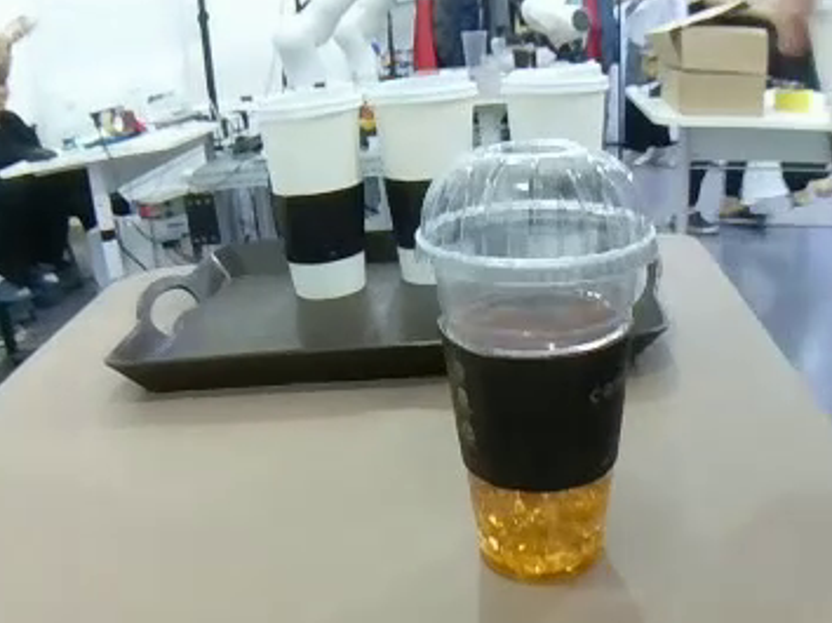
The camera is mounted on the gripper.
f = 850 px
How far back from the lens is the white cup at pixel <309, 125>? Depth: 61.3 cm.
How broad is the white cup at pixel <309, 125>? I'd put it at 7.2 cm.
